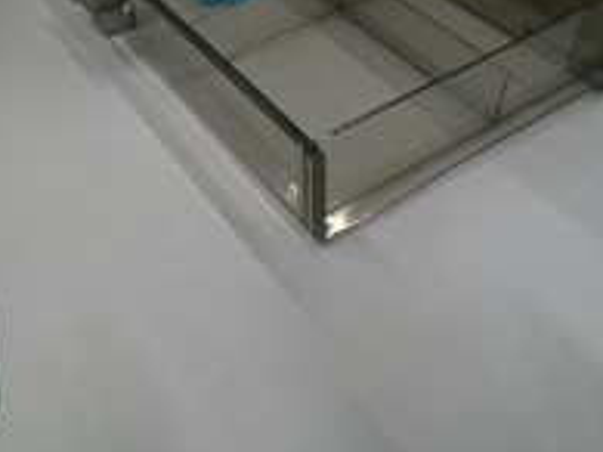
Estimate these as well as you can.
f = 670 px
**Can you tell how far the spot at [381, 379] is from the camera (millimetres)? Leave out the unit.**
146

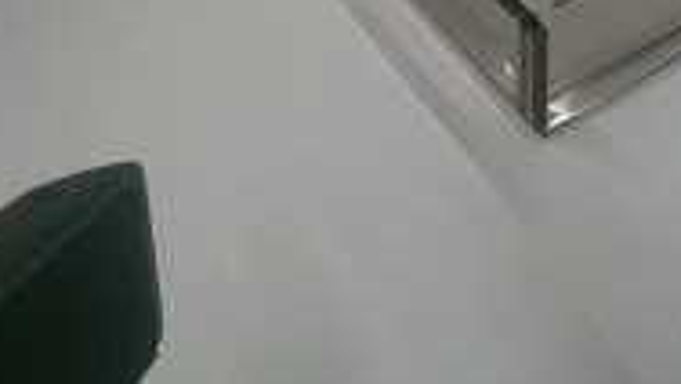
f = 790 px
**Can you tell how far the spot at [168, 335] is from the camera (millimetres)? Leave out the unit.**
148

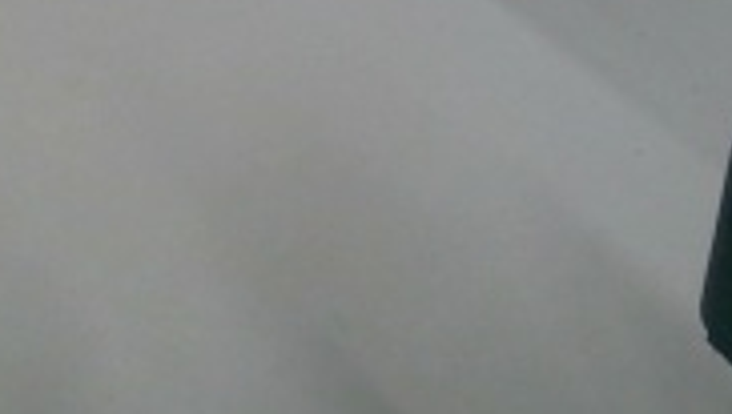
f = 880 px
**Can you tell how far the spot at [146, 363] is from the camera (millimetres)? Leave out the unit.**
138

